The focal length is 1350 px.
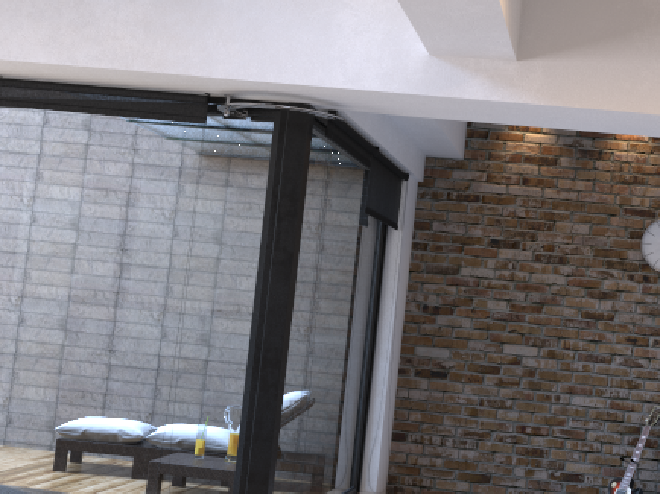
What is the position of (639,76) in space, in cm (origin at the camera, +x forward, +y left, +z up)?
(535, -125, 69)

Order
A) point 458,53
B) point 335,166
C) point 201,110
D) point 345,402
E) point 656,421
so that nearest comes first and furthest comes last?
point 458,53, point 201,110, point 335,166, point 345,402, point 656,421

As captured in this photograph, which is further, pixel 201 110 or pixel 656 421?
pixel 656 421

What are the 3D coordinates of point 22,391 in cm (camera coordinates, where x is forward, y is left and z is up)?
(676, 150, -71)

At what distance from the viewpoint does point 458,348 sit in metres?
9.00

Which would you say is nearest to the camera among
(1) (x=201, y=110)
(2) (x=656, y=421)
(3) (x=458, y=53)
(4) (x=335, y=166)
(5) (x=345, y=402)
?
(3) (x=458, y=53)

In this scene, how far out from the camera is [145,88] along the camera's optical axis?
624 cm

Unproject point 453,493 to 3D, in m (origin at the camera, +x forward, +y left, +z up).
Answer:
(8.95, -0.83, -1.64)

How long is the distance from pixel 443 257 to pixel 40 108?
352 cm

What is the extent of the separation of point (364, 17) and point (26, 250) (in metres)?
2.27

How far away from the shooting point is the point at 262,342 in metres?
6.10

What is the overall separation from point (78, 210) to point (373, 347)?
8.44ft

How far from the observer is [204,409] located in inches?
247

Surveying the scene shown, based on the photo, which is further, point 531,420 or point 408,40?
point 531,420

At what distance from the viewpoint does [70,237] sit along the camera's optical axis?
22.0 ft

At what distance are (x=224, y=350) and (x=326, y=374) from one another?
118cm

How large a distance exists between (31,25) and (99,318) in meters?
1.49

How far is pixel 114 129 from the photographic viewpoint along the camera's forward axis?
21.8ft

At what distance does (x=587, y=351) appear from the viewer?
8.84 metres

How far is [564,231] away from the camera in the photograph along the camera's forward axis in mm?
8917

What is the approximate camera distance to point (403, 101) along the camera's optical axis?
5731 millimetres

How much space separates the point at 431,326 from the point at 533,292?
72 centimetres

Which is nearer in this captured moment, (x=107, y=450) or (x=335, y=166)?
(x=107, y=450)
